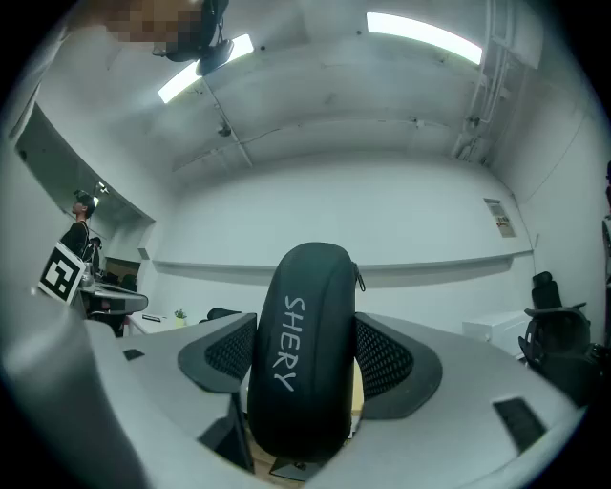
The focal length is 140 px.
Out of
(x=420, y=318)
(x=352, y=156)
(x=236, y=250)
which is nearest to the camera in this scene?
(x=420, y=318)

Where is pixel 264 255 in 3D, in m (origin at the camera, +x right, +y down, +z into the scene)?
(-0.370, 0.116, 1.284)

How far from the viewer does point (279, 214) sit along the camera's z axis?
4.871 ft

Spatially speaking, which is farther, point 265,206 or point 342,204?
point 265,206

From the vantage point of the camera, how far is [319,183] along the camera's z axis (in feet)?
5.211

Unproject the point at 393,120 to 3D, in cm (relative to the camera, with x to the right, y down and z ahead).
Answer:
(106.3, -147.0, 126.5)

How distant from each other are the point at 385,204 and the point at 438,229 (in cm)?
56.9

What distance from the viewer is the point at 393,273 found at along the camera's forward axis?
3.722 feet

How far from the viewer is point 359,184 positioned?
1470 millimetres

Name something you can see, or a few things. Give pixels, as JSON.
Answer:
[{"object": "black zippered case", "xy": [303, 354]}]

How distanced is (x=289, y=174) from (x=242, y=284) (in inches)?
57.27

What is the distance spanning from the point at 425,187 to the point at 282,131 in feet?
6.311

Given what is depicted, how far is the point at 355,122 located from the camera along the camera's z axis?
146.5 cm

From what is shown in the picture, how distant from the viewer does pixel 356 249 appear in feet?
3.750

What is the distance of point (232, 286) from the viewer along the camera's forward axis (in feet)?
4.562

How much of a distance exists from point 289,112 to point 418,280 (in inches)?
93.56

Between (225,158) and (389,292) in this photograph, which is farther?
(225,158)

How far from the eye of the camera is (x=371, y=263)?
106.5cm
